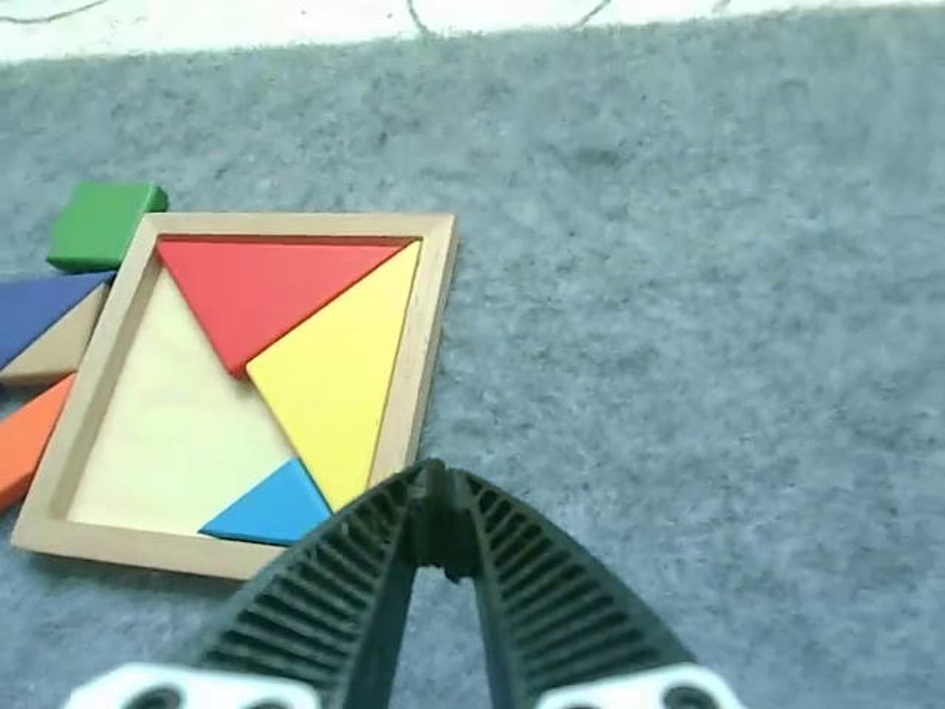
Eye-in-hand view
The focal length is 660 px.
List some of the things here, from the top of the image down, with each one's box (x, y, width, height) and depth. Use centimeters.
- green block: [47, 182, 121, 91]; 24.8 cm
- wooden puzzle tray: [12, 213, 446, 366]; 21.2 cm
- red triangle block: [157, 239, 249, 138]; 21.9 cm
- yellow triangle block: [247, 242, 174, 269]; 19.9 cm
- dark blue triangle block: [0, 270, 115, 99]; 23.6 cm
- orange block: [0, 374, 75, 137]; 21.3 cm
- dark blue triangle block: [199, 458, 132, 89]; 18.6 cm

